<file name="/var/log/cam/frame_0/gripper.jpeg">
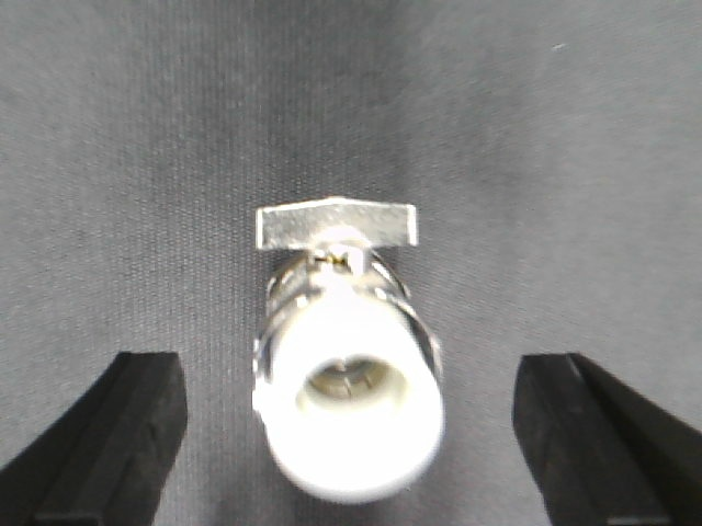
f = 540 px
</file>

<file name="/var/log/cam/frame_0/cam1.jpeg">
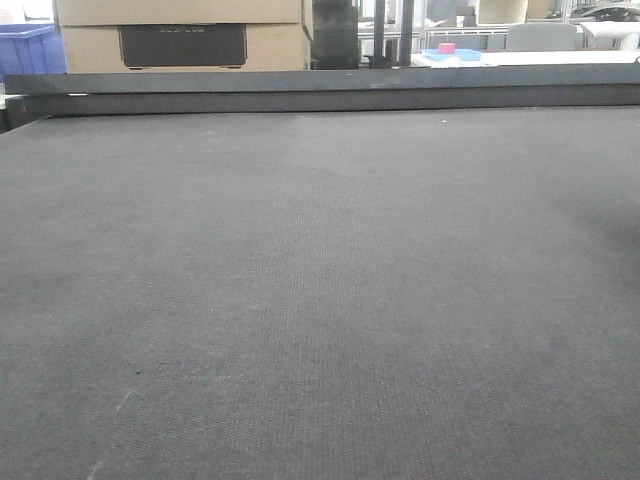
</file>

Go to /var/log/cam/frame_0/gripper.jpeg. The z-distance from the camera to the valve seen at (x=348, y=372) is 6 in.
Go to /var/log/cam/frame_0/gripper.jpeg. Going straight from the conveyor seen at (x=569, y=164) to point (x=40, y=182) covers 8 in.
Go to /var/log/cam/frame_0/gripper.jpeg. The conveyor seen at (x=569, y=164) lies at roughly 8 in from the camera.
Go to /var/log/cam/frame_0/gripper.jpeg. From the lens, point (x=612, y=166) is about 8 in away.
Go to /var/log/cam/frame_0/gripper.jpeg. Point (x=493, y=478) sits 9 in from the camera.
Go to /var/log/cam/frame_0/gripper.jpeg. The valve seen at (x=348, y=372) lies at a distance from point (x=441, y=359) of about 3 in.
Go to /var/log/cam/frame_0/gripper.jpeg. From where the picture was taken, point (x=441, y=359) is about 9 in away.
